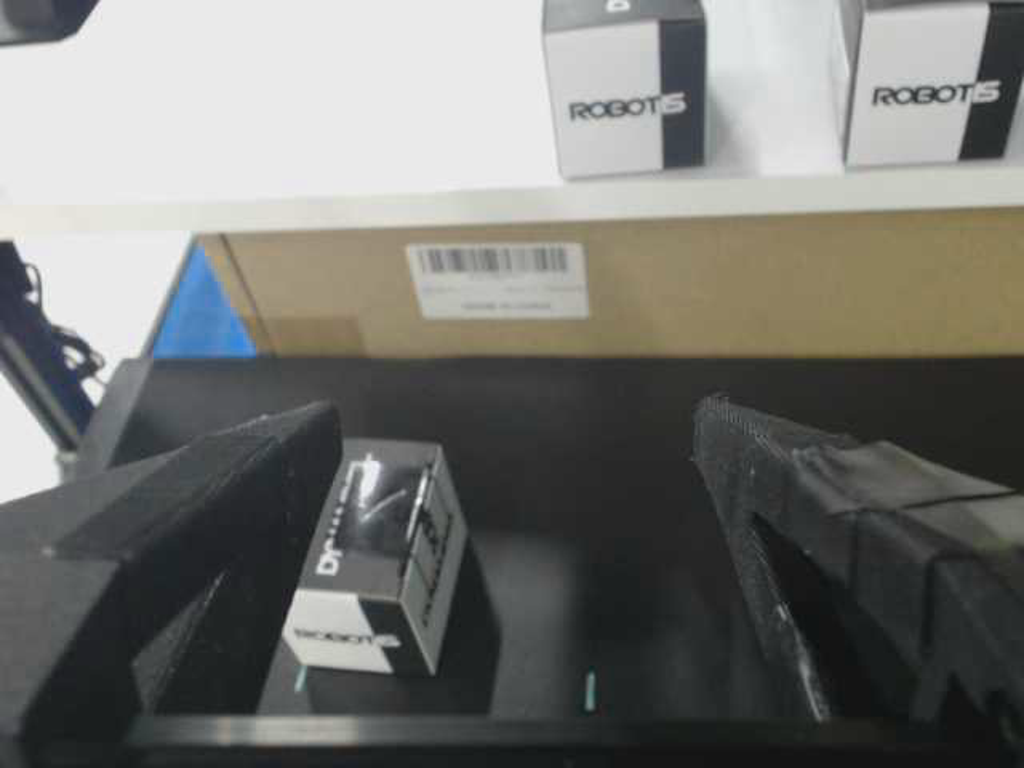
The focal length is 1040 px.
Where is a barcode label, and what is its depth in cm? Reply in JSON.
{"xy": [498, 280], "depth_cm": 41.1}
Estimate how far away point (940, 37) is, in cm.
29.2
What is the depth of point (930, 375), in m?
0.408
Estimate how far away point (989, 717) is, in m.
0.086
